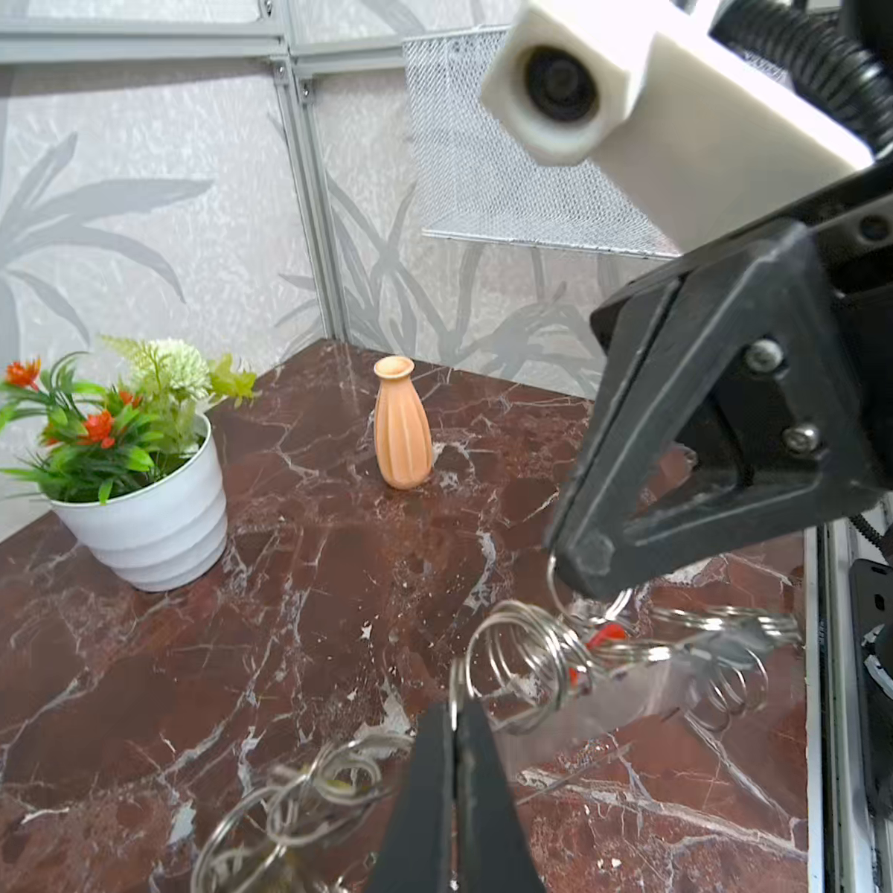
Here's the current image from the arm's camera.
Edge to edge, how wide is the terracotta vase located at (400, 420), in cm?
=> 5
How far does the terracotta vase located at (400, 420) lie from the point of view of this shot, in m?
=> 0.49
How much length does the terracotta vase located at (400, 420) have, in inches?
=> 5
